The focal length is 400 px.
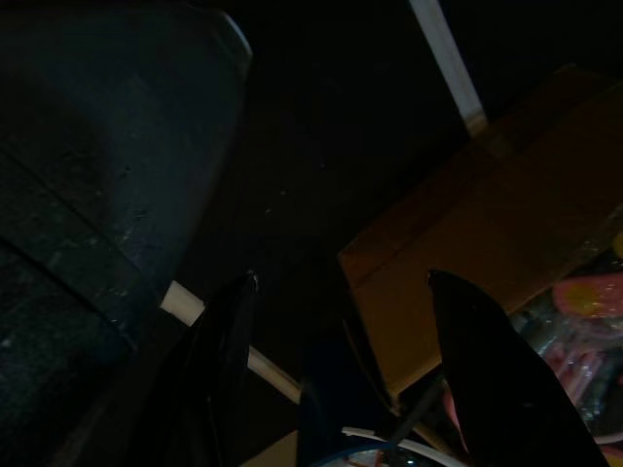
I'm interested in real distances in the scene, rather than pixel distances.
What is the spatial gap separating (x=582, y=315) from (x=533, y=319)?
0.149 feet

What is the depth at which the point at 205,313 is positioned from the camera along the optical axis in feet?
0.282

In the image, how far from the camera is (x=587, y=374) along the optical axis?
0.442 meters

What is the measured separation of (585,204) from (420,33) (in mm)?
326

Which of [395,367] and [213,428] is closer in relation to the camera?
[213,428]

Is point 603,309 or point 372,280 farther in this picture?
point 372,280

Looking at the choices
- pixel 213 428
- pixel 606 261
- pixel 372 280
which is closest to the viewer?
pixel 213 428

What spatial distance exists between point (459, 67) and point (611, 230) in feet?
1.111

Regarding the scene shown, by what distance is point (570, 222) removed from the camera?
415 millimetres

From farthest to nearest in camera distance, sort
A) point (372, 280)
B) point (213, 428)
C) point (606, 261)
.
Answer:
point (372, 280)
point (606, 261)
point (213, 428)

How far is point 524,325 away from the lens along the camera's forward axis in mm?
438

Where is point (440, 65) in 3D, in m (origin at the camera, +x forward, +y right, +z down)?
(0.590, 0.193, -0.244)

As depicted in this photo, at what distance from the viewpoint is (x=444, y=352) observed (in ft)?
0.337

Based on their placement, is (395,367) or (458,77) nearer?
(395,367)

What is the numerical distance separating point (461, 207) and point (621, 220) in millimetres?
204

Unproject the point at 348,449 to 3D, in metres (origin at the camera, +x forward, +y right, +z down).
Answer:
(0.525, 0.050, 0.297)

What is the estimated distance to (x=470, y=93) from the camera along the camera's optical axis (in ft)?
2.043

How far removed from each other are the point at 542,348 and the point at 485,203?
195mm

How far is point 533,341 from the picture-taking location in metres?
0.430

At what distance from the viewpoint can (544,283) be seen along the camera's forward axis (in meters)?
0.410

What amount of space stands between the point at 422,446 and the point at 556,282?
264 millimetres

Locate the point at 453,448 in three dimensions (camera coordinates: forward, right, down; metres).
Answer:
(0.526, 0.190, 0.295)

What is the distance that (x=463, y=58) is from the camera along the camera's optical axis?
60.7 cm
